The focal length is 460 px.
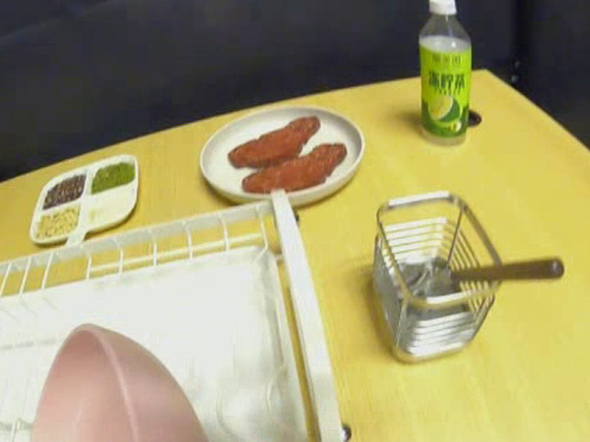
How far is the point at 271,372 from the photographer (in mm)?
346

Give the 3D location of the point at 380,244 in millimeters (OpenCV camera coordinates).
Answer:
(67, 20, 355)

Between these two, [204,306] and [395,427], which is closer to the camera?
[395,427]

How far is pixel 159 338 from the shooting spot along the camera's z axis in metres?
0.387

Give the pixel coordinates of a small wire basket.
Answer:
(434,290)

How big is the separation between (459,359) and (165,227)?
29.1 centimetres

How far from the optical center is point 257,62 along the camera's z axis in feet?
2.343

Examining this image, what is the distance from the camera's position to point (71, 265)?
18.94 inches

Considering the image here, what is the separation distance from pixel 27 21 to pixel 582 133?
42.04 inches

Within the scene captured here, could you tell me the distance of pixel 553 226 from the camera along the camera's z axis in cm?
42.7

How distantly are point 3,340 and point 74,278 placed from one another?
0.116m

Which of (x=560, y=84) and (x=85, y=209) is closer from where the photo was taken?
(x=85, y=209)

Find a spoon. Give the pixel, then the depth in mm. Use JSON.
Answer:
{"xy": [486, 272], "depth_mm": 288}

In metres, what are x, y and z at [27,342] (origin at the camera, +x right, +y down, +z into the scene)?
(-0.274, 0.140, 0.396)

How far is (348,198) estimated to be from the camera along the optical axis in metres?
0.504

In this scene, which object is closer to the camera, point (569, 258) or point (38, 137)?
point (569, 258)

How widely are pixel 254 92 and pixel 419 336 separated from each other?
57.2 centimetres

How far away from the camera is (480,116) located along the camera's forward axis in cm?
59.5

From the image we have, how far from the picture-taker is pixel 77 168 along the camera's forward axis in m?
0.621

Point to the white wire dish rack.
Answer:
[84, 311]

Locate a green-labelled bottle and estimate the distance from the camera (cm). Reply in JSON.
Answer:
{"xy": [442, 71], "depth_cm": 47.2}

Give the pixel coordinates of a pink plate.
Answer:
(124,423)
